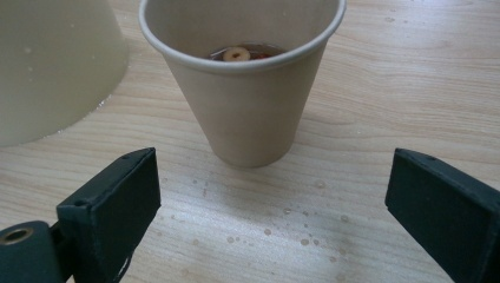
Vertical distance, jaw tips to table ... 32 millimeters.
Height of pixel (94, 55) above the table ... 29 millimeters.
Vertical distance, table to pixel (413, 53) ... 0 millimeters.
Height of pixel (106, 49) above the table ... 24 millimeters.
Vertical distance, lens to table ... 131 millimeters.
